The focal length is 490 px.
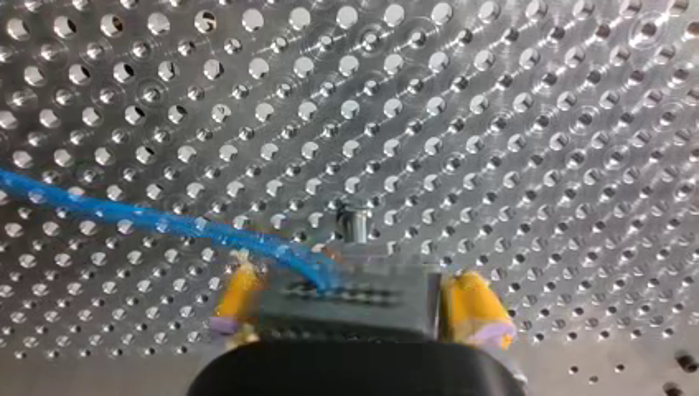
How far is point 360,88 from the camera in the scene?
0.222 m

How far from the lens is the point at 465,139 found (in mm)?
235

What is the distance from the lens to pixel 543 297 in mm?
283

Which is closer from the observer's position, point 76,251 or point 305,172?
point 305,172

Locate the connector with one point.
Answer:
(347, 301)

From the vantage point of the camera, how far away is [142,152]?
0.240 meters

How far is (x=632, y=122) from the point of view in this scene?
0.763 ft

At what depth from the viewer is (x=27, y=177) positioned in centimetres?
24.3

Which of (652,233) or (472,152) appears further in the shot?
(652,233)

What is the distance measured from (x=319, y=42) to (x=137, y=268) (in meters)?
0.156

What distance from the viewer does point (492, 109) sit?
228 millimetres

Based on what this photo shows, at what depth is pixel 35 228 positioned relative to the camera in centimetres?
25.9

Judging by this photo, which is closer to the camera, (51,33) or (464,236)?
(51,33)

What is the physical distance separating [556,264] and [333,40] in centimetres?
16.8

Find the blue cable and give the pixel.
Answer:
(149,218)

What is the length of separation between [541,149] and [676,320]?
0.149 meters

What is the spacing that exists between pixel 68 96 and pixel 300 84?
10.4 cm

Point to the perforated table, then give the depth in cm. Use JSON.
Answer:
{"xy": [534, 124], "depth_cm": 23.2}

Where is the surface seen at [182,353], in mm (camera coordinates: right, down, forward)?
(-103, 86, 302)

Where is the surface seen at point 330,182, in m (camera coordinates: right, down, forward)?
(-0.010, -0.015, 0.246)
